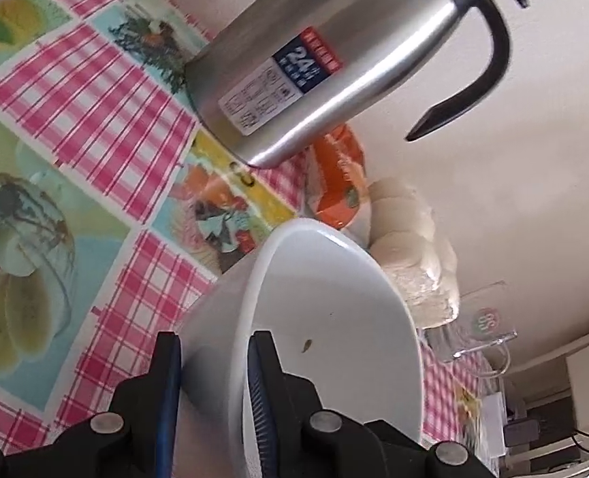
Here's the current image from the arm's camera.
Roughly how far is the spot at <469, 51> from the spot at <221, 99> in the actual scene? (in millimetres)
304

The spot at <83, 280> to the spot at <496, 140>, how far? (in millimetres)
505

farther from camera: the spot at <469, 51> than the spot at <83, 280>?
Yep

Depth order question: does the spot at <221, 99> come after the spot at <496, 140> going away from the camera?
Nope

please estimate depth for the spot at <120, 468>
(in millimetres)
63

